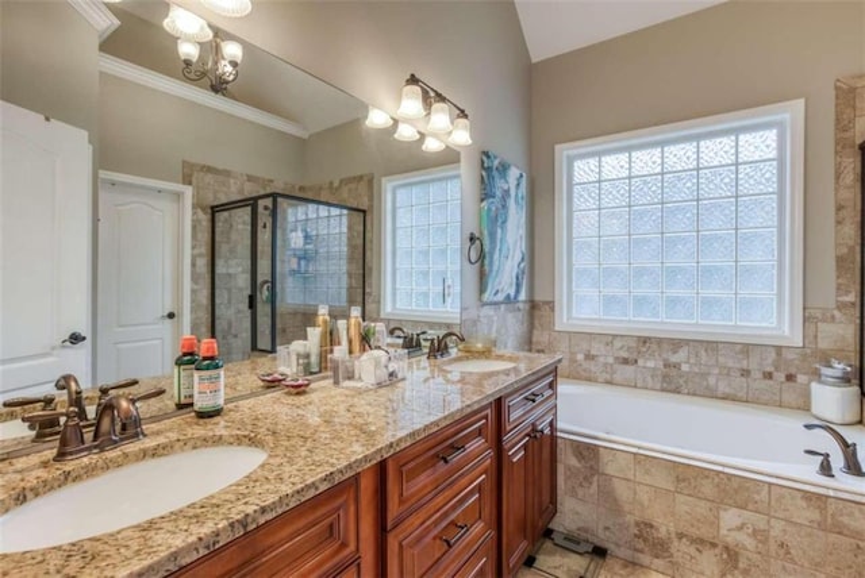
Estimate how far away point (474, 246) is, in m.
2.570
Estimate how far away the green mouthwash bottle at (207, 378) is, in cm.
111.3
